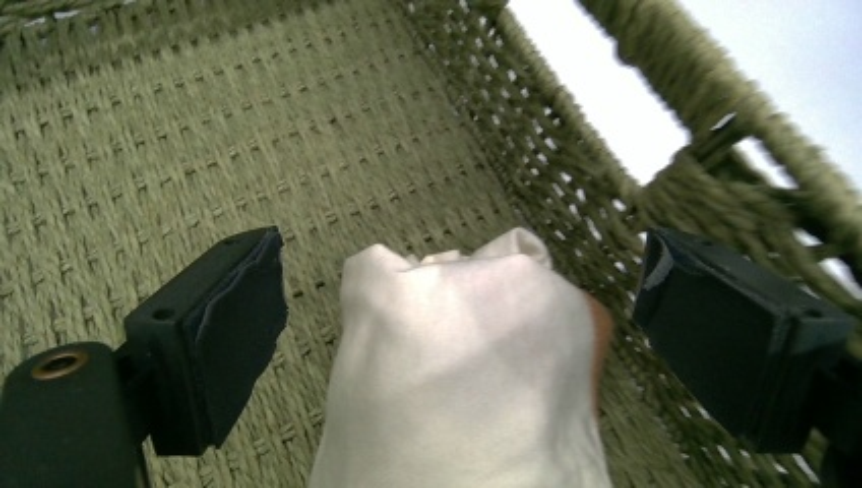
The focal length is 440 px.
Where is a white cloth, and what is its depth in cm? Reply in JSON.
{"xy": [458, 401], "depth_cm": 11.5}
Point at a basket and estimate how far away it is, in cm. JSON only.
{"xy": [362, 123], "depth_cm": 21.5}
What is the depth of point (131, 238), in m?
0.184
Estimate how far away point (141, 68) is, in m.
0.219
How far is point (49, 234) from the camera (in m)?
0.182
